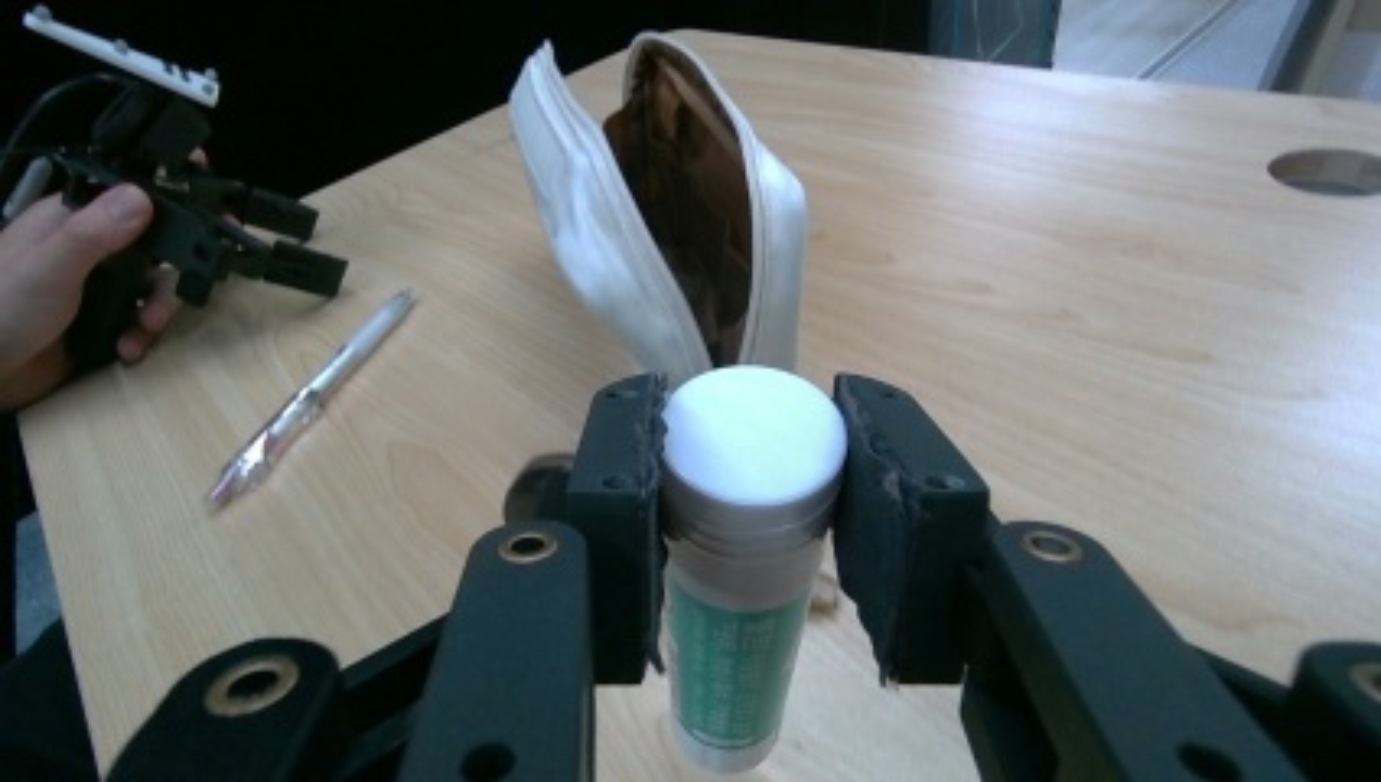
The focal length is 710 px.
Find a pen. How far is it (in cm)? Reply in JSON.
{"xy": [245, 470], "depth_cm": 29.4}
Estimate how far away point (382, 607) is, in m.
0.238
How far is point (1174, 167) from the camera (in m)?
0.356
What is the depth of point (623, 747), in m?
0.190
